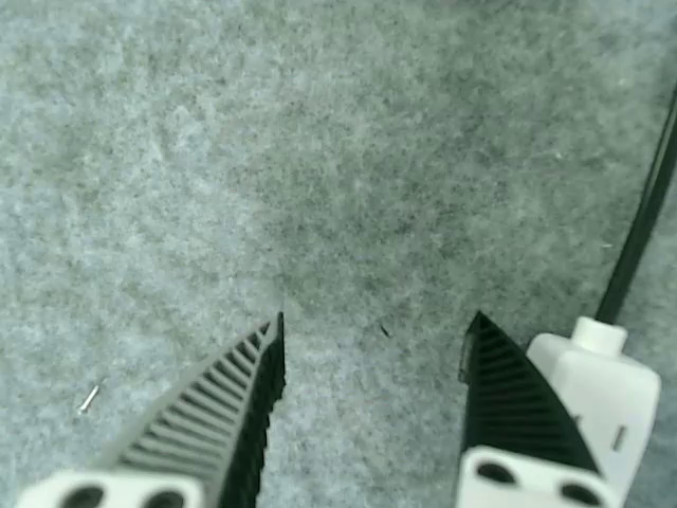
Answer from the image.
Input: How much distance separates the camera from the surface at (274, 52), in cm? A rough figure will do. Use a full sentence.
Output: Judging by eye, the surface at (274, 52) is 11 centimeters from the camera.
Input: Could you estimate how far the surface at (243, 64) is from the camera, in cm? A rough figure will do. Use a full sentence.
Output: Relative to the camera, the surface at (243, 64) sits at a depth of 11 centimeters.
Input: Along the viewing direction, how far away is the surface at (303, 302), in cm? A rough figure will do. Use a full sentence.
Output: From where the picture was taken, the surface at (303, 302) is about 12 centimeters away.
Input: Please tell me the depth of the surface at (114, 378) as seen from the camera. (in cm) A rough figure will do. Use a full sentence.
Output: The camera is separated from the surface at (114, 378) by 12 centimeters.
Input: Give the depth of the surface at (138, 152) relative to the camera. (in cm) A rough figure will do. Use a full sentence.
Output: The surface at (138, 152) is at a depth of 11 centimeters.
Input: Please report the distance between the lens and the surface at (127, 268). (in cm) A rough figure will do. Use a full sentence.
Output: From where the picture was taken, the surface at (127, 268) is about 12 centimeters away.
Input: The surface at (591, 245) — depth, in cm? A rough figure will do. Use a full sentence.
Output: Relative to the camera, the surface at (591, 245) sits at a depth of 11 centimeters.
